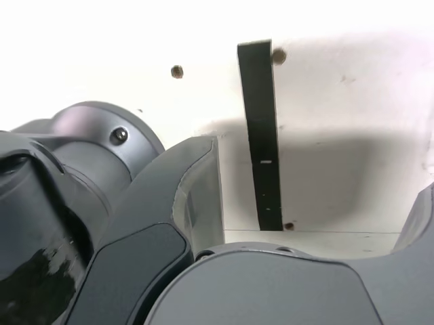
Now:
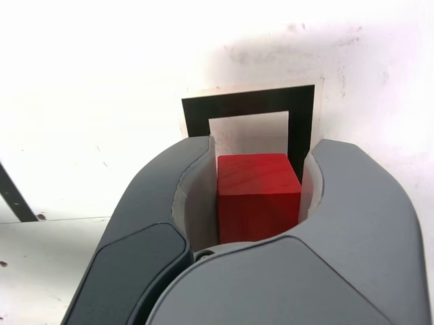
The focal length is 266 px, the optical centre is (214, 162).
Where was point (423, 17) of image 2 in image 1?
out of view
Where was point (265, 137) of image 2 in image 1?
out of view
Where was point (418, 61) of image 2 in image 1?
out of view
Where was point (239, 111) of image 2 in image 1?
out of view
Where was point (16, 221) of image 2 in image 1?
[255, 229]
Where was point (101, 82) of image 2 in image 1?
out of view
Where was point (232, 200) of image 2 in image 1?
out of view
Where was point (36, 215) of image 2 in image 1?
[285, 224]
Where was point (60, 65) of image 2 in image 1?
out of view
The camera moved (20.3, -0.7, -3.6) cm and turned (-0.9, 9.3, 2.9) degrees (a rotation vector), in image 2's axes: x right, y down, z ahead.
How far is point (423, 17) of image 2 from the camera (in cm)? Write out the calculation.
Same point in image 1: out of view, so can't triangulate
Estimated depth ≈ 16.6 cm
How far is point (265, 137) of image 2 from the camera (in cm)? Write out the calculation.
Same point in image 1: out of view, so can't triangulate
Estimated depth ≈ 21.3 cm
